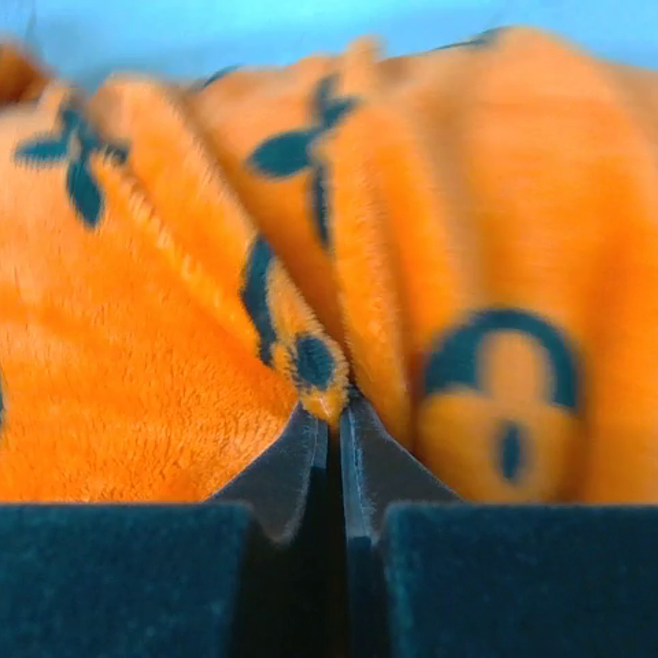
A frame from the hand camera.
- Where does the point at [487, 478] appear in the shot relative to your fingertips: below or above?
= below
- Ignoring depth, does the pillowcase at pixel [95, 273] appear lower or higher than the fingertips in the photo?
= higher
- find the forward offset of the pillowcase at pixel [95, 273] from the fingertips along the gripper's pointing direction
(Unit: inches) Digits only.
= 1.2
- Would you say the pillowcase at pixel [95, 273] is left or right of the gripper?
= left
